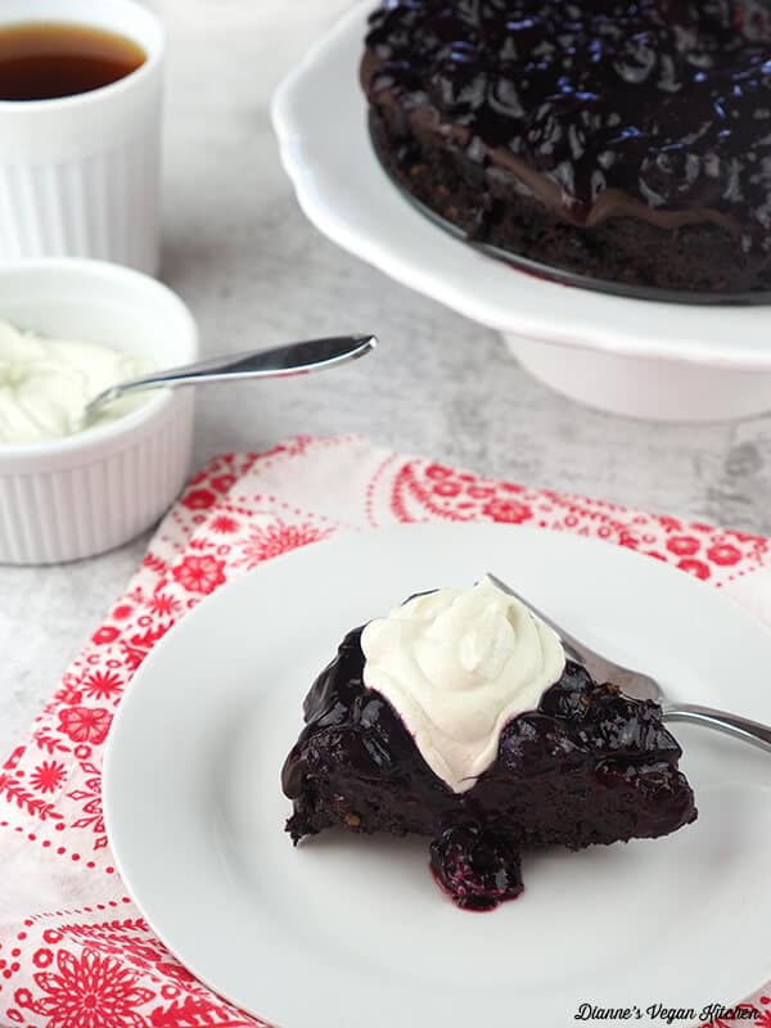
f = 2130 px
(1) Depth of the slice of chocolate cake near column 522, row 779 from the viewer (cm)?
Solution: Approximately 56.2 centimeters
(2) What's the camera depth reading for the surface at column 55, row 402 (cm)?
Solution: Approximately 70.8 centimeters
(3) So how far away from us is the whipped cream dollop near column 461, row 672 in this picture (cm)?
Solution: Approximately 56.4 centimeters
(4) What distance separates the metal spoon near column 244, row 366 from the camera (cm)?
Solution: Approximately 70.0 centimeters
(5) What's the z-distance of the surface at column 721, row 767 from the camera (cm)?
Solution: Approximately 59.7 centimeters
